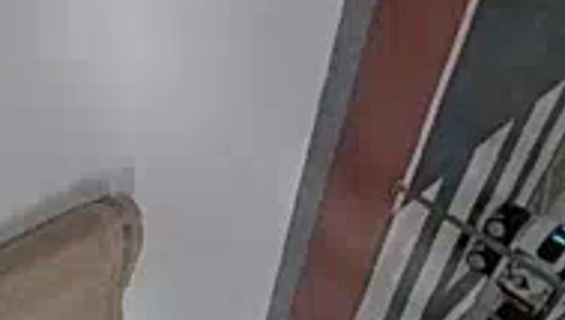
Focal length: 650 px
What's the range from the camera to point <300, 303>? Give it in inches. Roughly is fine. 140
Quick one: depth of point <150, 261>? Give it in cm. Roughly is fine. 50
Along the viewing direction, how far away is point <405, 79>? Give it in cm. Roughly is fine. 302
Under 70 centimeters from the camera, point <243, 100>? yes
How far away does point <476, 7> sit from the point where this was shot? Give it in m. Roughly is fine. 3.24
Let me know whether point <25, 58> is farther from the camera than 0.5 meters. no
